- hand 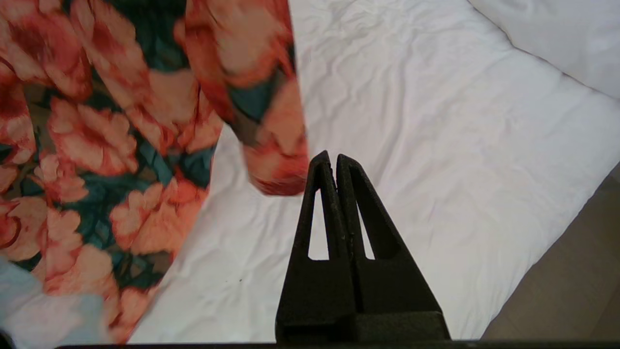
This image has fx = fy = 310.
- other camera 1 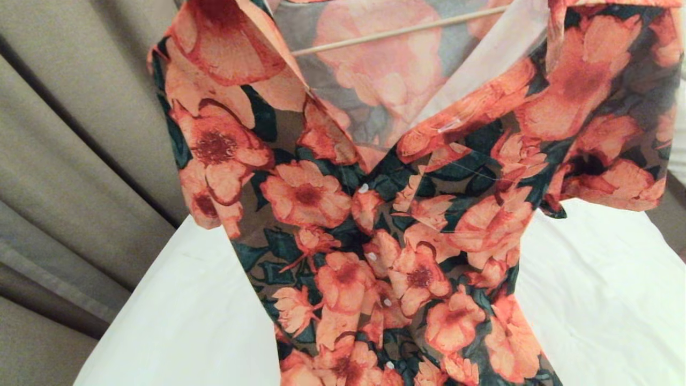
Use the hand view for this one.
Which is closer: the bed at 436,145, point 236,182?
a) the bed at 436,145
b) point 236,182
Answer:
b)
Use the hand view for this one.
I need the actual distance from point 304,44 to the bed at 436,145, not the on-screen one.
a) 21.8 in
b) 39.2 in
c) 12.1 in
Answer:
c)
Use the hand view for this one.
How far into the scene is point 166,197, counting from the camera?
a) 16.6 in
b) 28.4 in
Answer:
a)
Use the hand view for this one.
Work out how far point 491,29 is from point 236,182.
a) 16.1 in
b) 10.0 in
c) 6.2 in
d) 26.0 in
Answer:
d)
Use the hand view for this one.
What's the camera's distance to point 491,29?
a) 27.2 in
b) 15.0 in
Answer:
a)
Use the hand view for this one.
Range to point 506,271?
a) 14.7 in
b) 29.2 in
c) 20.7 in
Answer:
c)
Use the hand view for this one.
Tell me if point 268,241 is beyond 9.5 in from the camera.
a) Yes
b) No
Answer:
a)
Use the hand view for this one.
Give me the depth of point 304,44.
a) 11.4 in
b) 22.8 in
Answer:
b)
